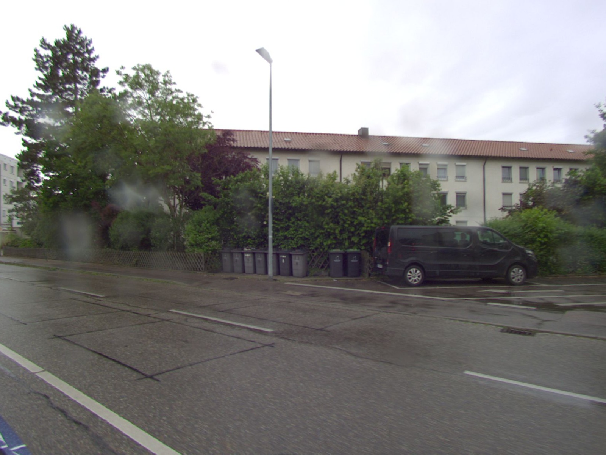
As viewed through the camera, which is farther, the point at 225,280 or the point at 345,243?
the point at 345,243

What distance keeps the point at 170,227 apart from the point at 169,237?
26.1 inches

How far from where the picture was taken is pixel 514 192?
3771 cm

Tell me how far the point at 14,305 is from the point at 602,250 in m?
20.0

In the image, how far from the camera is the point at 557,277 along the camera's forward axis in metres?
15.3

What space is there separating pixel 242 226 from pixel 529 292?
1073cm

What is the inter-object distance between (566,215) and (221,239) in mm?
15238

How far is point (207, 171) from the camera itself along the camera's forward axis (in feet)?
79.9

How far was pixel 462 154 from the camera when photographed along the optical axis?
119ft

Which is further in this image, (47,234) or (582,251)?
(47,234)

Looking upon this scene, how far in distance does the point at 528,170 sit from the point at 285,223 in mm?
32504

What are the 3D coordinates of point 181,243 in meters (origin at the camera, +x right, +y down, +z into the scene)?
(-5.79, 0.73, 17.72)

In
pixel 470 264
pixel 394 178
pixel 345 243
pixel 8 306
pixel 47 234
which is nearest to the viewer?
pixel 8 306

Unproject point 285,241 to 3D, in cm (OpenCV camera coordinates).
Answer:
(-74, 56, 1560)

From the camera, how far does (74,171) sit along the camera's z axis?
21.9 meters

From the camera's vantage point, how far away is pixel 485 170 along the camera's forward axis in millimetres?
37138

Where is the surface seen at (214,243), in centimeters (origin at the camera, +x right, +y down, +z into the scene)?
(-381, 66, 1621)

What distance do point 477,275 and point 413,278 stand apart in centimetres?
213

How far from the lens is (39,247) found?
91.7 feet

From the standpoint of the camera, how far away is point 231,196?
55.2 ft

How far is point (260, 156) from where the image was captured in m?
32.9

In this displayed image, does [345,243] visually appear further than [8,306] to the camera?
Yes

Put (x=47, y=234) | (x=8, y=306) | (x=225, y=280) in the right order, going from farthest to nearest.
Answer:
(x=47, y=234) > (x=225, y=280) > (x=8, y=306)
